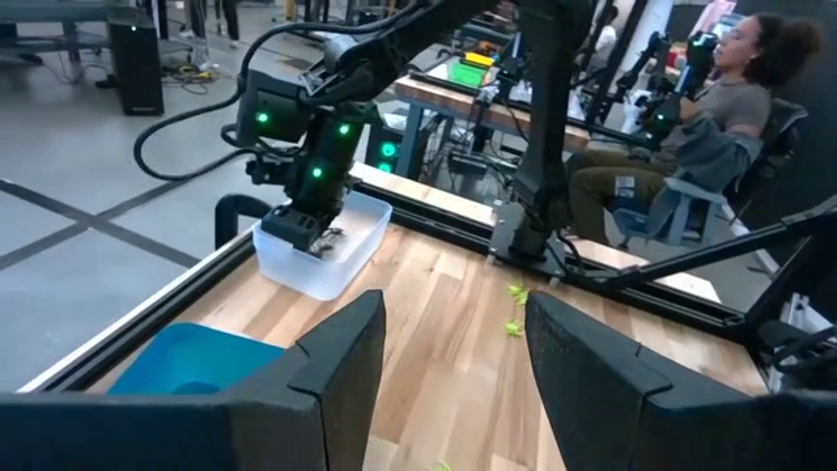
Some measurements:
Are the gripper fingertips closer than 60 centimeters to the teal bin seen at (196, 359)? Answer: Yes
